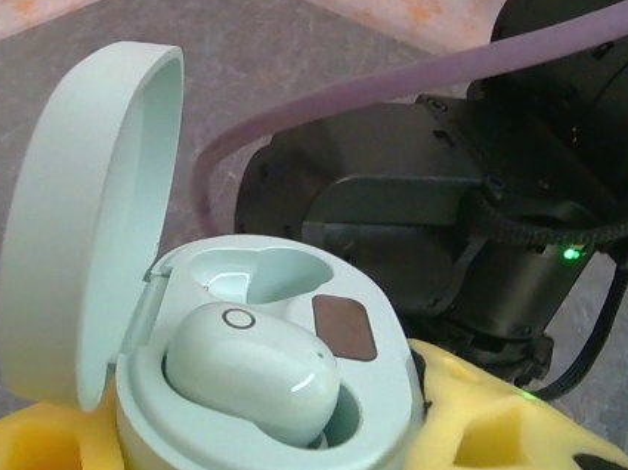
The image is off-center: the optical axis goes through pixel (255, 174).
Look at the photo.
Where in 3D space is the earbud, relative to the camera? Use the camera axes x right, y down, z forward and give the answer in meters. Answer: [-0.002, 0.022, 0.069]
